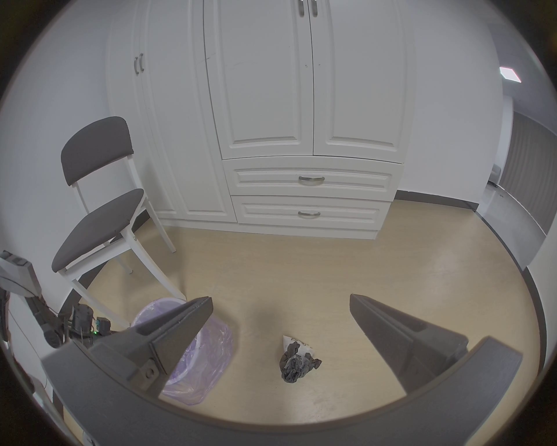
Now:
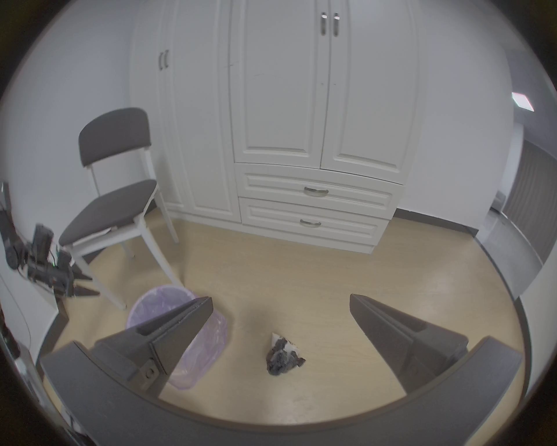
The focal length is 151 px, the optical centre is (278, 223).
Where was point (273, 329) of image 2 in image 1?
[283, 331]
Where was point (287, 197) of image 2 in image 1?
[281, 190]
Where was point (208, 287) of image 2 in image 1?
[209, 294]
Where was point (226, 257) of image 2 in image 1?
[225, 261]
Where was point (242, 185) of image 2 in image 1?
[233, 183]
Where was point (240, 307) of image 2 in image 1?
[246, 312]
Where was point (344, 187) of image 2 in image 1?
[341, 172]
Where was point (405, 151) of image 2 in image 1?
[400, 128]
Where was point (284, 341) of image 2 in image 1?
[296, 344]
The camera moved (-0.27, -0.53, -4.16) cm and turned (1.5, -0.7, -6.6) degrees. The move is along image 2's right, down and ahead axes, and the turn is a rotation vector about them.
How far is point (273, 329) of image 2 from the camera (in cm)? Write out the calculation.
Match in image 1: (283, 331)
Lens distortion: too large to triangulate
Estimated depth ≈ 49.5 cm
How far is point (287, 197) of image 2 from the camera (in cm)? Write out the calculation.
Match in image 1: (281, 190)
Lens distortion: small
With the camera's turn undone = (281, 190) rotated by (-1.5, 0.7, 6.6) degrees = (286, 195)
Parallax in y = 195 - 197 = -2 px, too small to triangulate
Estimated depth ≈ 72.4 cm
